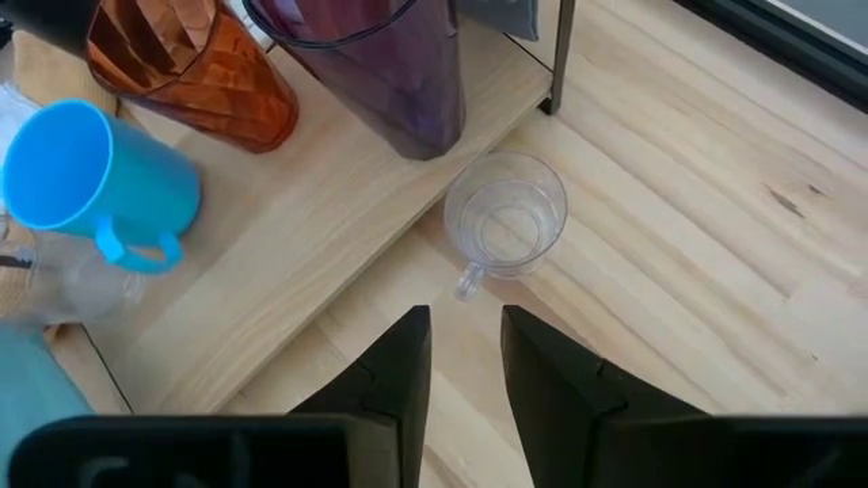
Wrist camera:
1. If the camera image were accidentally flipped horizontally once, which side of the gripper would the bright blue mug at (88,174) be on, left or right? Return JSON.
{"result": "right"}
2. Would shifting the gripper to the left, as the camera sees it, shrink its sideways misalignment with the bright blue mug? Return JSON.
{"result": "yes"}
